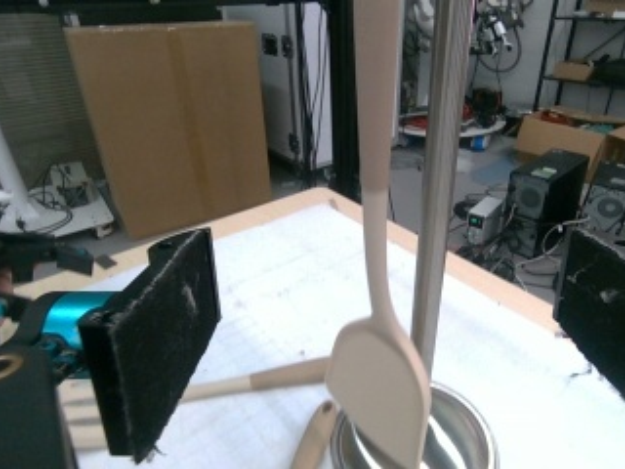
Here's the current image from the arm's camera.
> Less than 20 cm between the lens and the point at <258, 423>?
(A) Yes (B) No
B
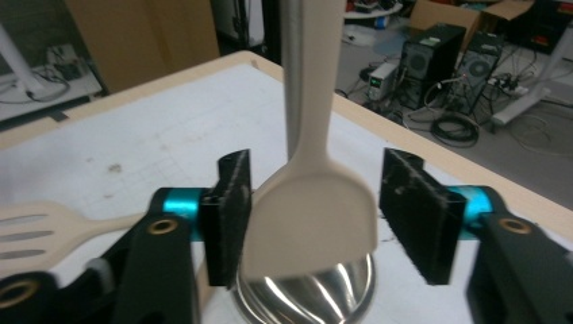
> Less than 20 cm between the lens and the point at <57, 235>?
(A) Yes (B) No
B
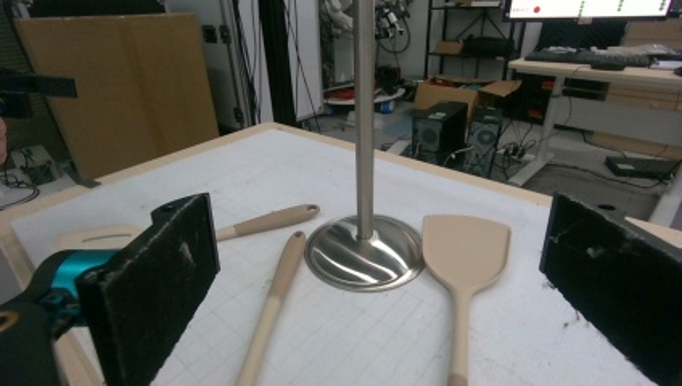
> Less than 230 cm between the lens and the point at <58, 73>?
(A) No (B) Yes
B
